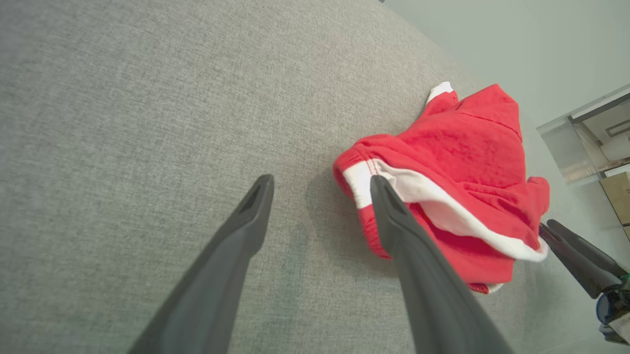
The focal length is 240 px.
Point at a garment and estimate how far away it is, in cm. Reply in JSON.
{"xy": [451, 163], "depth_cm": 18.3}
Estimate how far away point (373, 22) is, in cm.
27.4
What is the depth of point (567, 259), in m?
0.216
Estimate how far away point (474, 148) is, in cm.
18.4
